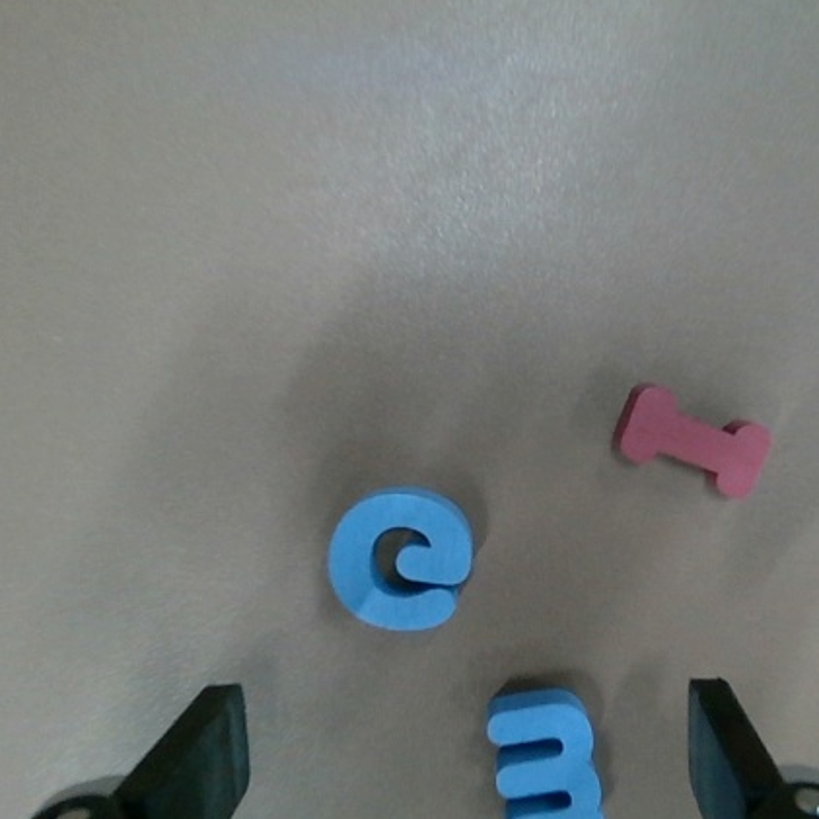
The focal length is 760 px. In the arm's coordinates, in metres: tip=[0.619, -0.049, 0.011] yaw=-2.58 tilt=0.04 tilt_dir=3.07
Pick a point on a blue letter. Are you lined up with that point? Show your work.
Blue letter: pixel (432, 567)
Going straight down, the gripper lands at: (469, 660)
Error right in the image: about -0.007 m
Error up in the image: about 0.026 m
Image right, in the arm's axes = (cos(yaw), sin(yaw)) = (cos(-2.58), sin(-2.58)) = (-0.846, -0.533)
Image up, in the arm's axes = (-sin(yaw), cos(yaw)) = (0.533, -0.846)
Move = error right * image right + error up * image up = -0.007 * (-0.846, -0.533) + 0.026 * (0.533, -0.846) = (0.020, -0.018) m
New position = tip + move = (0.619, -0.049) + (0.020, -0.018) = (0.639, -0.067) m
Length of the move = sqrt(0.020^2 + (-0.018)^2) = 0.027 m
Lined up (within 0.02 m)? 0.027 >= 0.02, so no
